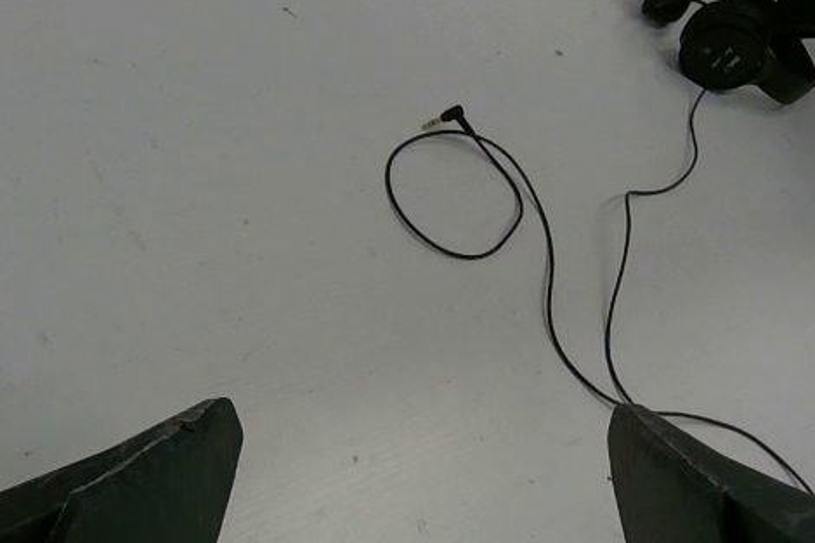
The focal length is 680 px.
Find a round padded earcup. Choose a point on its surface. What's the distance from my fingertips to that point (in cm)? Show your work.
Where the fingertips would meet: at (420, 418), depth ≈ 14.9 cm
Round padded earcup: at (725, 39), depth ≈ 52.9 cm
Forward = object depth − fingertip depth = 52.9 − 14.9 = 38.0 cm
Right of the fingertips ≈ 22.6 cm
Down from the fingertips ≈ -25.4 cm
Straight-line distance = √(forward² + right² + down²) = √(38.0² + 22.6² + (-25.4)²) = 51.0 cm
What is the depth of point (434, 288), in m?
0.387
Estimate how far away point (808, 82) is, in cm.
57.0
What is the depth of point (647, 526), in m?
0.121
